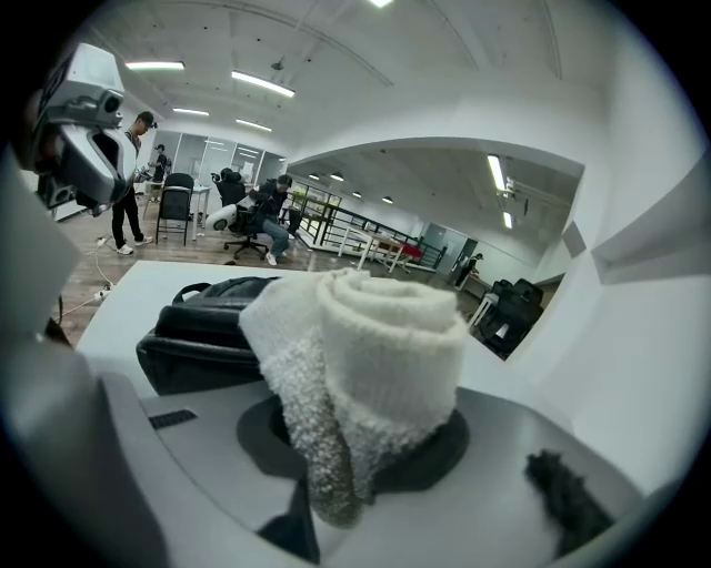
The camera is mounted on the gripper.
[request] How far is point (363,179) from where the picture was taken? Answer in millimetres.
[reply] 5320 mm.
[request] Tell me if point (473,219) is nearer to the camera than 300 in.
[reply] Yep.
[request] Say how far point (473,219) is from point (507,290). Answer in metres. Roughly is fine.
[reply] 4.74 m.
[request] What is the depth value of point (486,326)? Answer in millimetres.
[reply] 1640 mm.
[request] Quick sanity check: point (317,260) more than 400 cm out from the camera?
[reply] Nope.
